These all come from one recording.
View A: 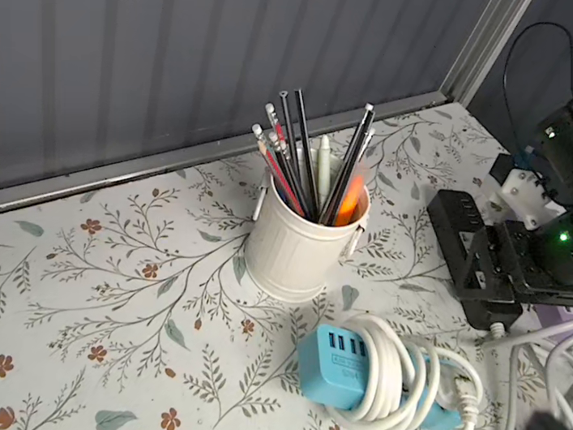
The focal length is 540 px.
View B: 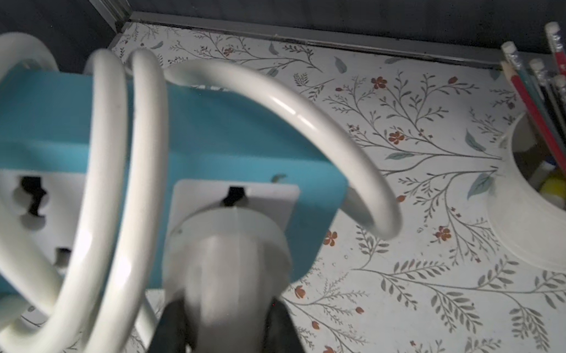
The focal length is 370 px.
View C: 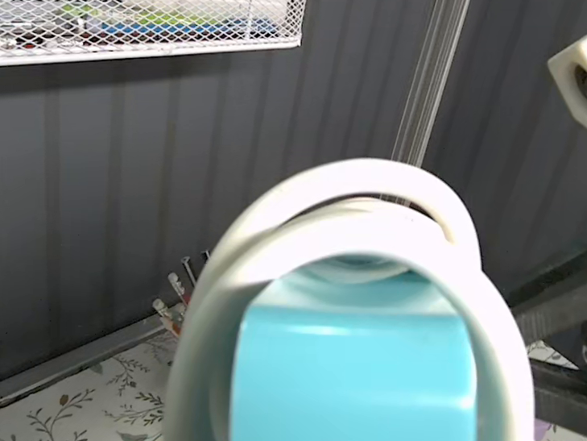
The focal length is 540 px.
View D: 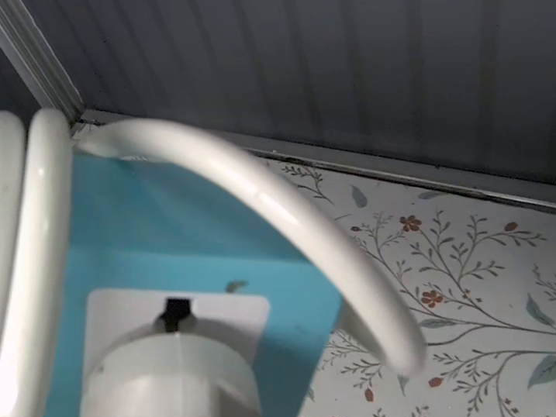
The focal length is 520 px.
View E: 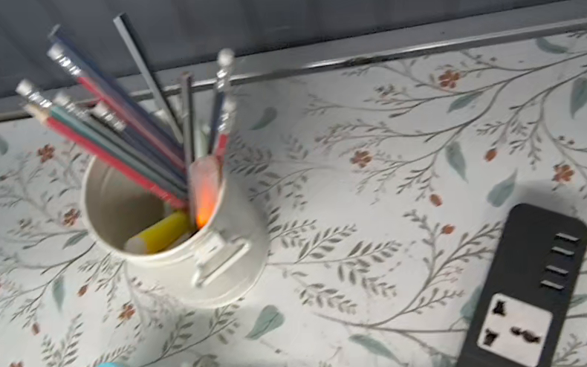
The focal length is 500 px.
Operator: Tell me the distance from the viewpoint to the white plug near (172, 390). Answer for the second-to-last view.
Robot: Approximately 8.1 cm
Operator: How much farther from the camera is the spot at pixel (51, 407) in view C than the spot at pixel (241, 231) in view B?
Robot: 46.3 cm
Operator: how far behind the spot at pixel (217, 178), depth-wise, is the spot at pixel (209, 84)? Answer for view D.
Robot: Approximately 54.5 cm
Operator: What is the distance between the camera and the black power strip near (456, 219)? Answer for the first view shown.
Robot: Approximately 66.4 cm
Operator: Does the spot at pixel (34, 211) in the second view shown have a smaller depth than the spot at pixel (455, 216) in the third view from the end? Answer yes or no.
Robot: Yes
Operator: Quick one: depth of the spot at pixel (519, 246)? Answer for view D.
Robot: Approximately 48.9 cm
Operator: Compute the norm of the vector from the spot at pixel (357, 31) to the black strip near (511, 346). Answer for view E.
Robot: Approximately 28.7 cm
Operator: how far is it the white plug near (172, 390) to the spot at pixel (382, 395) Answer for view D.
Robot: Approximately 38.6 cm
